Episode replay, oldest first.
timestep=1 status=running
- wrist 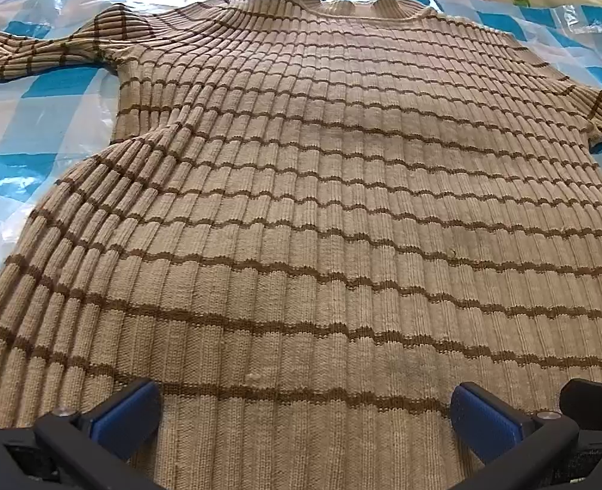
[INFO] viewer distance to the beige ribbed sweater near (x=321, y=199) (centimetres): 24
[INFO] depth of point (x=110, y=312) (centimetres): 16
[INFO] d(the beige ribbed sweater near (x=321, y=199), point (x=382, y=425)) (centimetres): 13
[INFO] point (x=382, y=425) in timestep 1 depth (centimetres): 15
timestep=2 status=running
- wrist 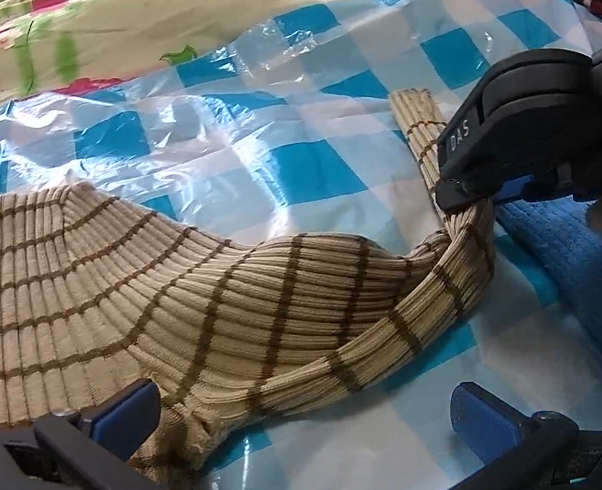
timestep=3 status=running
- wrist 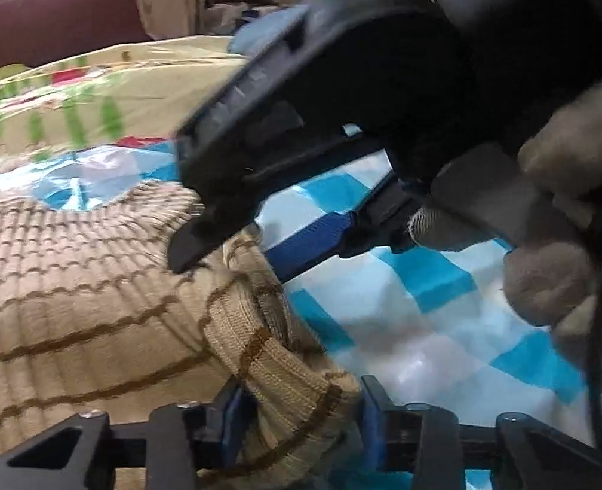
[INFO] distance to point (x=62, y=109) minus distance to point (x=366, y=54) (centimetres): 42
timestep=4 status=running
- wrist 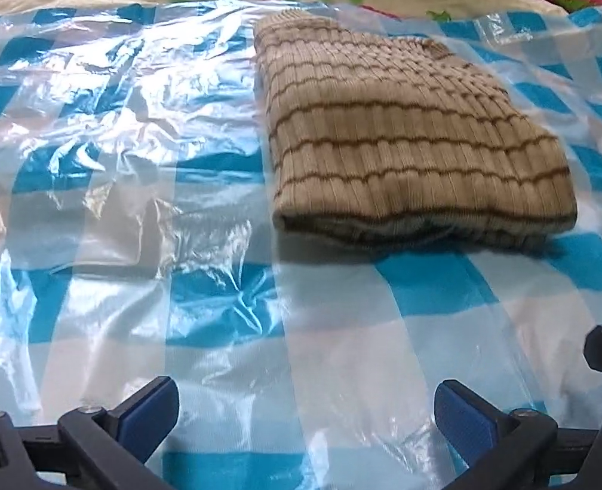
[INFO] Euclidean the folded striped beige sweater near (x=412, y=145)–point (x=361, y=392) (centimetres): 15
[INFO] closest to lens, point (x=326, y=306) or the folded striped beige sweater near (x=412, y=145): point (x=326, y=306)
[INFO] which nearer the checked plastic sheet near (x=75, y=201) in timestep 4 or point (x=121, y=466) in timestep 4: point (x=121, y=466) in timestep 4
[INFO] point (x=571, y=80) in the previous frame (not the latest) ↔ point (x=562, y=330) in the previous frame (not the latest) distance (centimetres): 6
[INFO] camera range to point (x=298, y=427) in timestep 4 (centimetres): 17
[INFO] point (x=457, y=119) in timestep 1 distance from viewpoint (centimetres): 30
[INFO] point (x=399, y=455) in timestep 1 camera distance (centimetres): 14
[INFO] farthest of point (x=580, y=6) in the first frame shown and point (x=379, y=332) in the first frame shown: point (x=580, y=6) in the first frame shown
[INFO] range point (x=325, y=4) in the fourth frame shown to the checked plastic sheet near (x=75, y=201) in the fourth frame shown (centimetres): 44
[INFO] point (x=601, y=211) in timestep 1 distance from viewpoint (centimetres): 24
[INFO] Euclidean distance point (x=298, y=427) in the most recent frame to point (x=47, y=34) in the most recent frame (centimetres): 51
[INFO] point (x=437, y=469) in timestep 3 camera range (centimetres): 7
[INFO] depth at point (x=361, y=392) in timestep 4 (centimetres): 18
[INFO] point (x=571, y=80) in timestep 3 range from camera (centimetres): 9
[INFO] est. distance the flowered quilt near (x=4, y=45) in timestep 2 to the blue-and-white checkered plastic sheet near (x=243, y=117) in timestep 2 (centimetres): 35
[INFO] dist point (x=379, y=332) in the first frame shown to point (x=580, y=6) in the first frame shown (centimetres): 69
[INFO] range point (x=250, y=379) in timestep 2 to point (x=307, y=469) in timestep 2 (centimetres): 4
